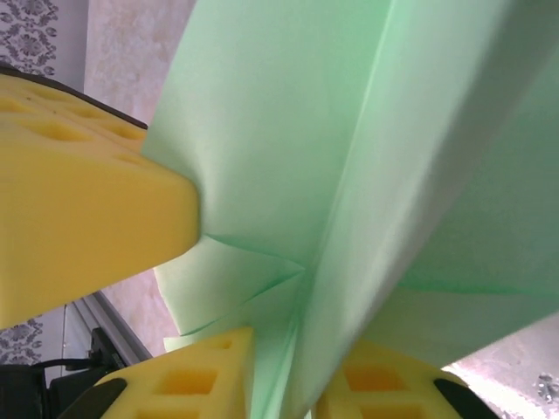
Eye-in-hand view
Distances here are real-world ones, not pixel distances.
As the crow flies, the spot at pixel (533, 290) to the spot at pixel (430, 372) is 7 centimeters.
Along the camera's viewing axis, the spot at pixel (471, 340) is 12 centimeters out.
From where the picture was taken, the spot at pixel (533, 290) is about 11 centimeters away.
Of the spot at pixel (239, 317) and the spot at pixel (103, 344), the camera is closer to the spot at pixel (239, 317).
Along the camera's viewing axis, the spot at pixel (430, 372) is 7 centimeters out.
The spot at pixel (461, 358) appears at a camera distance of 13 centimeters.
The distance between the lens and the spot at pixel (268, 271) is 10 centimeters.
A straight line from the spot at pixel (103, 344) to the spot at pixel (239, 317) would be 39 centimeters long.
